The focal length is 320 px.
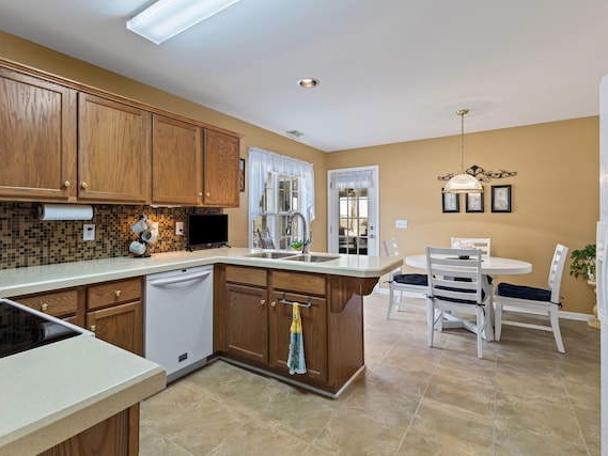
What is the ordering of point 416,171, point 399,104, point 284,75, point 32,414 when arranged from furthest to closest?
point 416,171 → point 399,104 → point 284,75 → point 32,414

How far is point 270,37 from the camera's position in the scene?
214 cm

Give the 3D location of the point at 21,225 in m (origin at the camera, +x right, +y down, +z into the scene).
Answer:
(-1.85, -0.01, 2.06)

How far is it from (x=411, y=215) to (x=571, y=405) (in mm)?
3189

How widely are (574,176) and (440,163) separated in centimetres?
152

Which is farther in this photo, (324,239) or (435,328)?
(324,239)

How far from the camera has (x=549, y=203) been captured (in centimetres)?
411

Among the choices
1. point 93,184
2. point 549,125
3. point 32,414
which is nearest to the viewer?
point 32,414

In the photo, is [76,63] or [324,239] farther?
[324,239]

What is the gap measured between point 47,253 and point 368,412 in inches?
93.5

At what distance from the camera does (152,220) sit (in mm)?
2833

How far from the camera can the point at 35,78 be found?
1.85m

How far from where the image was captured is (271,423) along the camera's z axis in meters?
1.88

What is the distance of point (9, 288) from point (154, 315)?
0.82 metres

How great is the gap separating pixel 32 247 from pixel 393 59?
2880 millimetres

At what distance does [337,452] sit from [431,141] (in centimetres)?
433

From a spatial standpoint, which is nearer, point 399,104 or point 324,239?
point 399,104

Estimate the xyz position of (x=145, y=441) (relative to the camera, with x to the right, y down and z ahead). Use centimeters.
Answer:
(-85, 114, 170)

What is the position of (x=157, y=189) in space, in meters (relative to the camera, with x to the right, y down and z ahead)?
(-1.17, -0.31, 2.54)

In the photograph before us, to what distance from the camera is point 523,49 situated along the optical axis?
2.33m

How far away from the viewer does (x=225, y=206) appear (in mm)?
3186

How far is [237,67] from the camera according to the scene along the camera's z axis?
2.56m

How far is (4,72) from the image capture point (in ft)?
5.66
